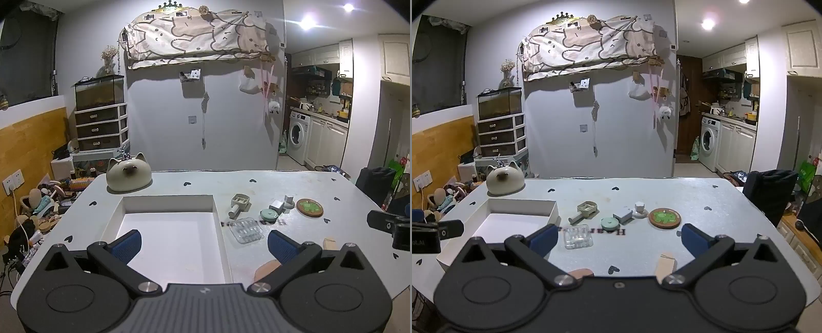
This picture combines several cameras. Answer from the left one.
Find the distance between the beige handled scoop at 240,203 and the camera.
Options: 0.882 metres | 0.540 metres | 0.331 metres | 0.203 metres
0.540 metres
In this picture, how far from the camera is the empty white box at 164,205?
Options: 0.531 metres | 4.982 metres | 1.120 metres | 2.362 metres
0.531 metres
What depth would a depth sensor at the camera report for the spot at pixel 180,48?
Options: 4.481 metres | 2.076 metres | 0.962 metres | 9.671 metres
0.962 metres
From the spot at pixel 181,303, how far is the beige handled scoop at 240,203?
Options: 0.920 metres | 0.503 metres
0.503 metres
